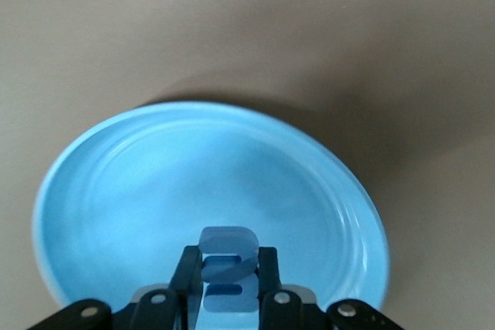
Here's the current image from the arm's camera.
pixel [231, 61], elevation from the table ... 0.00 metres
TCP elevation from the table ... 0.06 metres
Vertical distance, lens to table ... 0.18 metres
